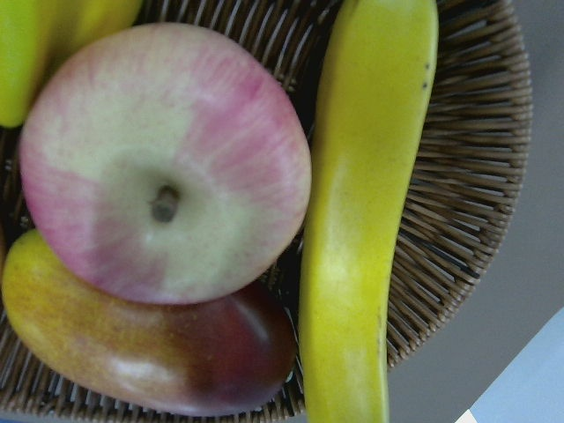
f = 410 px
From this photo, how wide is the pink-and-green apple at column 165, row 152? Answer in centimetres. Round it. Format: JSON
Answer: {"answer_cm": 8}
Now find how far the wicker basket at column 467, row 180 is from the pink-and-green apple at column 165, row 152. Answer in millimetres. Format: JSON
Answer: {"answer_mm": 128}
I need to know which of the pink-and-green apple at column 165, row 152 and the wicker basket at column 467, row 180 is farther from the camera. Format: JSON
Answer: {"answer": "wicker basket"}
